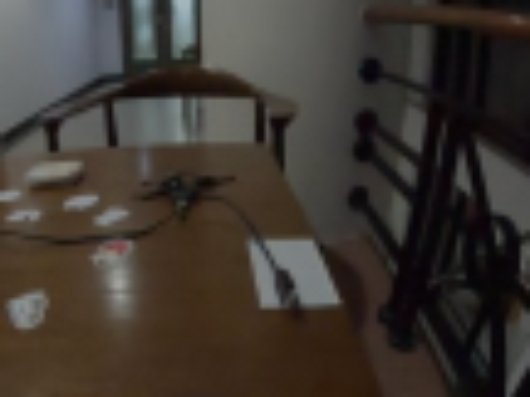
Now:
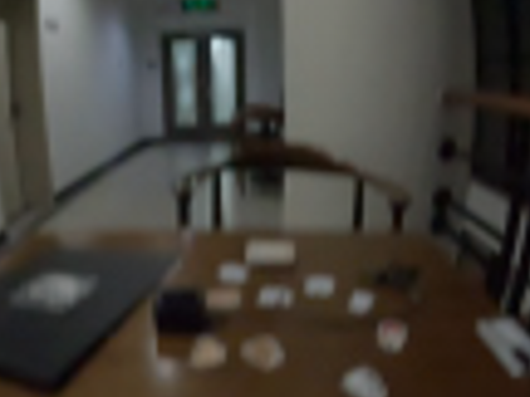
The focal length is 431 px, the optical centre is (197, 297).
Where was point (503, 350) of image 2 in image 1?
[263, 274]
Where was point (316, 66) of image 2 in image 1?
out of view
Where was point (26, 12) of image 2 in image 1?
out of view
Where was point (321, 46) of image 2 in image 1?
out of view
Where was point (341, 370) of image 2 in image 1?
[19, 288]
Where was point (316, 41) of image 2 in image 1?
out of view
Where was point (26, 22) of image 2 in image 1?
out of view
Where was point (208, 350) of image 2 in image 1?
out of view
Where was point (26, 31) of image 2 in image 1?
out of view
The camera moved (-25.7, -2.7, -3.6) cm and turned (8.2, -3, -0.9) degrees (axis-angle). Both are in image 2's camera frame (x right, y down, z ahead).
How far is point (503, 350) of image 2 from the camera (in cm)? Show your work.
In image 1: (263, 274)
Lens distortion: too large to triangulate
Depth by eye ≈ 37.1 cm
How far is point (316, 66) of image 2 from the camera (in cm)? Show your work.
In image 1: out of view, so can't triangulate
Depth by eye ≈ 140.5 cm
